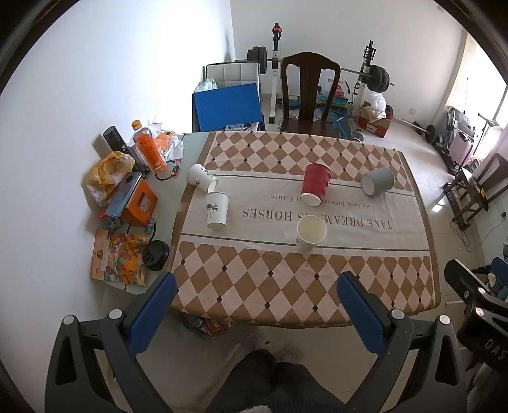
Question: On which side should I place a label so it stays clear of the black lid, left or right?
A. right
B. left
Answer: A

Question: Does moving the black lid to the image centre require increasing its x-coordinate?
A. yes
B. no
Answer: A

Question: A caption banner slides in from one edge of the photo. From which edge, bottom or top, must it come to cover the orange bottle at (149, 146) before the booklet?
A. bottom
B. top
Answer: B

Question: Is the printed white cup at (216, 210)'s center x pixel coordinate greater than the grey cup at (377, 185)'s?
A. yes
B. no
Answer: B

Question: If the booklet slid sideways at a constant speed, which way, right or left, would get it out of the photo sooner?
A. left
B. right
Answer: A

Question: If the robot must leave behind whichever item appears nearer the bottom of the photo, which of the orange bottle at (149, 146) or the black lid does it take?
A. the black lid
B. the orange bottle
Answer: B

